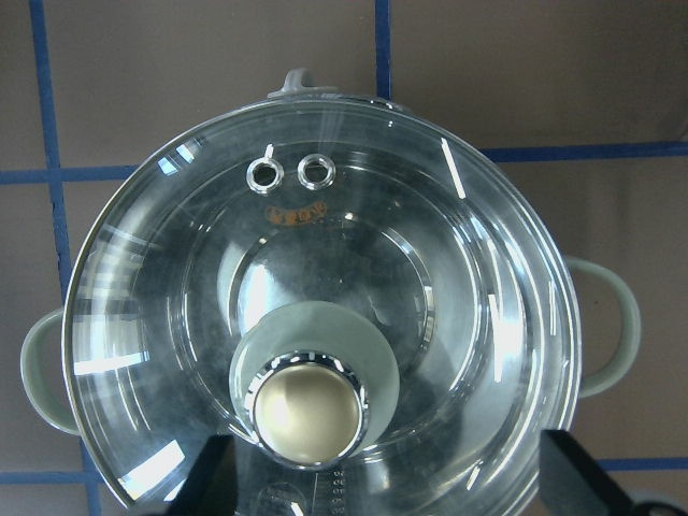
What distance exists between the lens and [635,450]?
0.379m

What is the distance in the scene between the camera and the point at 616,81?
0.340 m

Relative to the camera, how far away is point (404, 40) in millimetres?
340

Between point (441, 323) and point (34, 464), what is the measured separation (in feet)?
1.138

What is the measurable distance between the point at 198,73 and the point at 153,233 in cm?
15.6

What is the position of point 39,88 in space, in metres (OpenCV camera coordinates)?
(-0.220, -0.118, 0.350)

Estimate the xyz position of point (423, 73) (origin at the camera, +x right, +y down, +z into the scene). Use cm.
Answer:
(5.0, -12.5, 34.2)

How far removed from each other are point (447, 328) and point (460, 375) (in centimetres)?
2.8

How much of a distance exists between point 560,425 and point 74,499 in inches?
14.96

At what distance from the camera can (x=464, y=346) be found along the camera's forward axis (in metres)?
0.286

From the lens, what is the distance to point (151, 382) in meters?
0.264

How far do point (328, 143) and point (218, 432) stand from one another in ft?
0.602

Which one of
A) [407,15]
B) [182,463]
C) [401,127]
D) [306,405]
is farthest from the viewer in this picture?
[407,15]

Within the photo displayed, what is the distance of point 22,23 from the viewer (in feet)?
1.126

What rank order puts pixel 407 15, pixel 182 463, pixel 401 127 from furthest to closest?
pixel 407 15 > pixel 182 463 > pixel 401 127

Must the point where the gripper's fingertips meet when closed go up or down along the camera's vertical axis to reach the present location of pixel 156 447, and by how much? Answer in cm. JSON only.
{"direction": "down", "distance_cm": 4.0}

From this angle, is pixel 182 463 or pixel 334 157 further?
pixel 182 463

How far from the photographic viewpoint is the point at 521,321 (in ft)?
0.814

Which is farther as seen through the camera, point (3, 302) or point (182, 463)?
point (3, 302)

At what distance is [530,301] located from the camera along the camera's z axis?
9.45 inches

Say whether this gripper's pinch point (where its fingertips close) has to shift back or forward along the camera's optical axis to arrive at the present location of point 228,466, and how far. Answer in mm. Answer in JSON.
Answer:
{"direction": "back", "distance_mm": 24}

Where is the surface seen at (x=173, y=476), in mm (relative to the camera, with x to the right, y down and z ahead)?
(-91, 115, 256)

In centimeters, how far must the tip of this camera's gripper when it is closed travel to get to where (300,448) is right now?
3.7

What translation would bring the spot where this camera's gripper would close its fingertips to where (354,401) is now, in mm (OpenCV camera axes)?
(-10, -7, 19)

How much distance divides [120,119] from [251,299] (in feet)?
0.555

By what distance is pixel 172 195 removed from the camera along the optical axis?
23.5cm

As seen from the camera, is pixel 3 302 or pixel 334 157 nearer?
pixel 334 157
